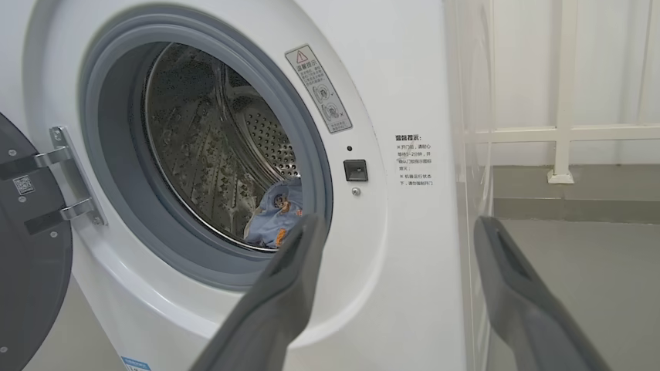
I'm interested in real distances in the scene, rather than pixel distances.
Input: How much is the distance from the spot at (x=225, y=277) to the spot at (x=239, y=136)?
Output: 35.2 cm
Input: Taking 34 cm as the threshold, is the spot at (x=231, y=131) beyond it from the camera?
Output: yes
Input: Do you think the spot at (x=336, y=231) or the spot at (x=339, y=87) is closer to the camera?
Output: the spot at (x=339, y=87)
